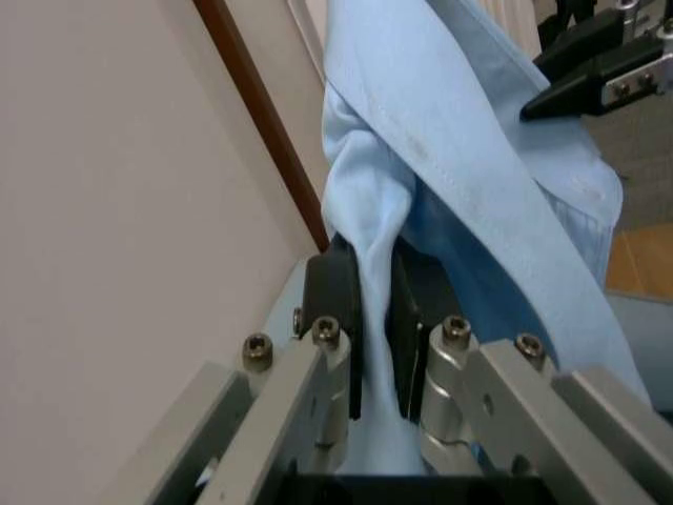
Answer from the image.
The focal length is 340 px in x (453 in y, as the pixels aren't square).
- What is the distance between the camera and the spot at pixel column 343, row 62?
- 13.8 centimeters.
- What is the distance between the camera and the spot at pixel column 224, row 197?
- 67.3 centimeters.
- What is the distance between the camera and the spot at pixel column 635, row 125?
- 143.1 centimeters.
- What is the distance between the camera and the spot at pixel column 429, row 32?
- 13.0 centimeters.
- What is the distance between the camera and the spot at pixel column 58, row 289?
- 42.4 centimeters.
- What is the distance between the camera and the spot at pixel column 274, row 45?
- 84.5 centimeters.
